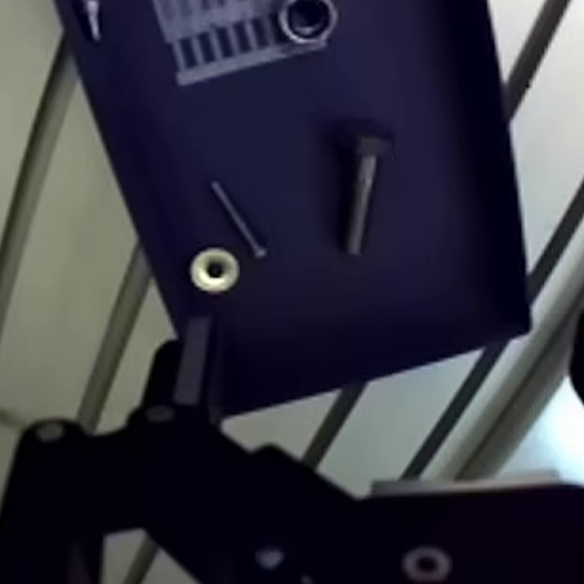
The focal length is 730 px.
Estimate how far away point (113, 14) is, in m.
0.225
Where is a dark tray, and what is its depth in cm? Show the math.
Location: (236, 113)
Edges: (111, 156), (495, 55)
Size in the image = sqrt((495 - 111)^2 + (156 - 55)^2) = 397 px
Actual size ≈ 12.6 cm
Depth = focal length * actual size / size in the image = 730 * 12.6 / 397 = 23.2 cm
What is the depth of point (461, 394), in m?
0.316
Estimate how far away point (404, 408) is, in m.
0.311
